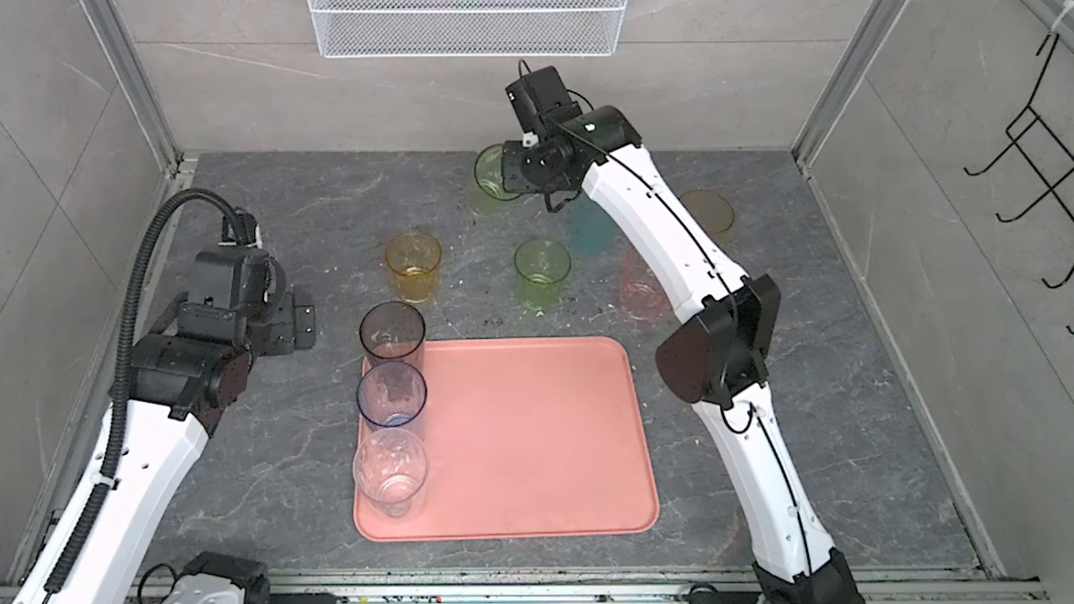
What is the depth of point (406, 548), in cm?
80.8
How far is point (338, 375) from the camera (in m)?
0.955
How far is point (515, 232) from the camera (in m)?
1.109
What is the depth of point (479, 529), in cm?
80.9
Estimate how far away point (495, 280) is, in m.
1.060
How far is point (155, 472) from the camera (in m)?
0.460
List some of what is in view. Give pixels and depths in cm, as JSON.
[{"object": "blue tall glass", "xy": [389, 397], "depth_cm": 86.0}, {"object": "dark grey tall glass", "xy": [388, 325], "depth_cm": 85.1}, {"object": "green short glass", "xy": [541, 271], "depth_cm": 104.7}]
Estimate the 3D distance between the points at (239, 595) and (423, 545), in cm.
24.6
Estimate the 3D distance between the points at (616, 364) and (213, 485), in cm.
56.9
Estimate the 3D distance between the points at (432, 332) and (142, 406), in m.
0.549
